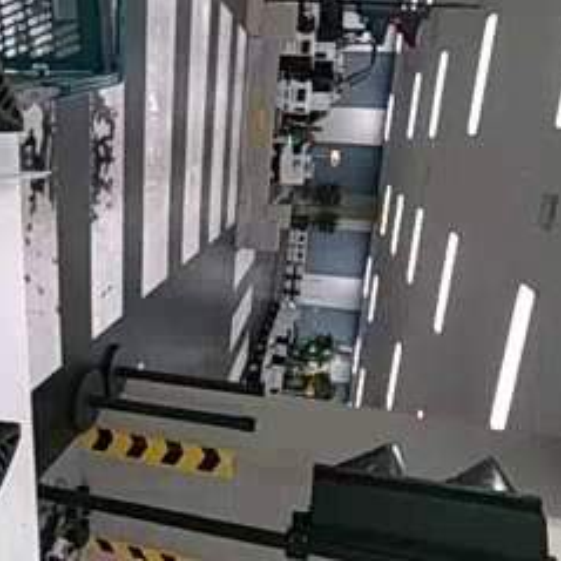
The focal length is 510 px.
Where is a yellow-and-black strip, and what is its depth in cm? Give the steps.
Position in the image: (172, 454)
Edges: (85, 439), (231, 465)
Apparent size = √((231 - 85)² + (465 - 439)²) = 148 px
Real size ≈ 77.0 cm
Depth = focal length × real size / apparent size = 510 × 77.0 / 148 = 265.3 cm
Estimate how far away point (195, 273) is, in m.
4.763
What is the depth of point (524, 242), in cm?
399.5
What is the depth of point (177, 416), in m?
2.485
